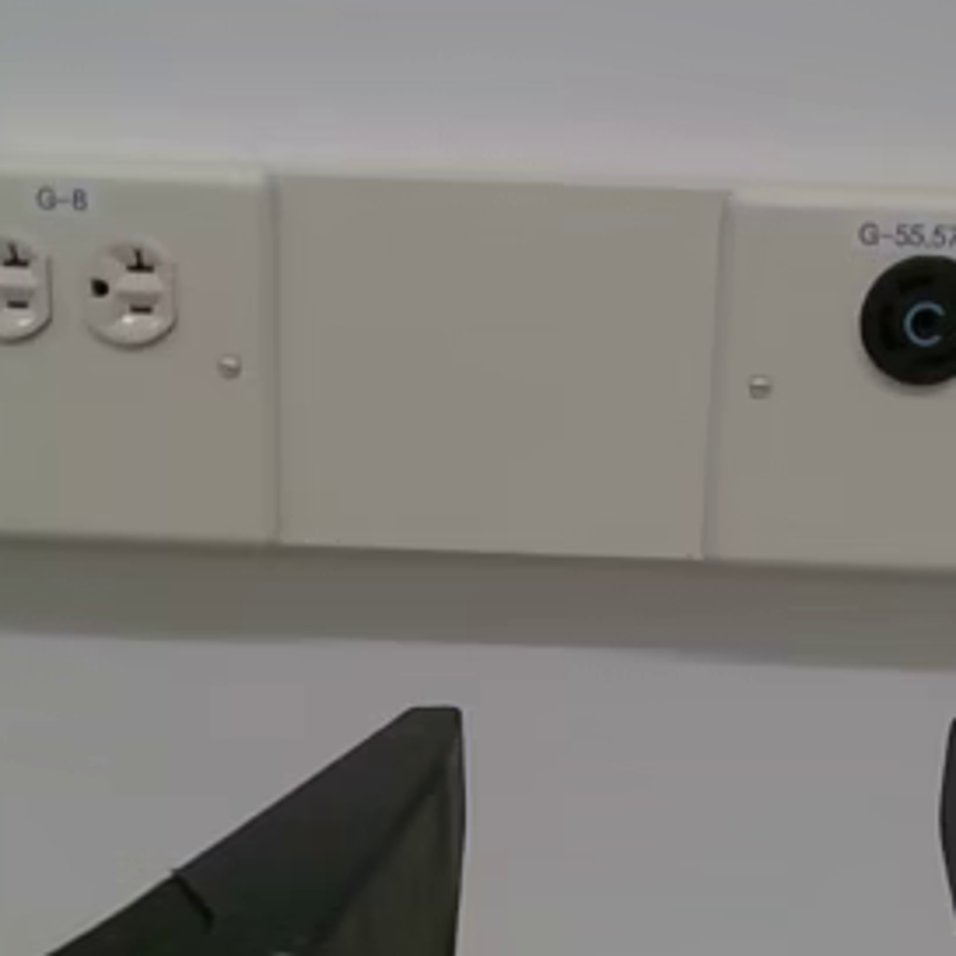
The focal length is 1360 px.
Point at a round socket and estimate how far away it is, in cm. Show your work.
Location: (926, 313)
Endpoints: (926, 257), (926, 386)
Span in pixels = 386 − 257 = 129 px
Physical span ≈ 4.2 cm
Depth = focal length × physical span ÷ span in pixels = 1360 × 4.2 ÷ 129 = 44.3 cm
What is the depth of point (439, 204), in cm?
42.8
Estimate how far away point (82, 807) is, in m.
0.54
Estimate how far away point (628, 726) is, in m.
0.53
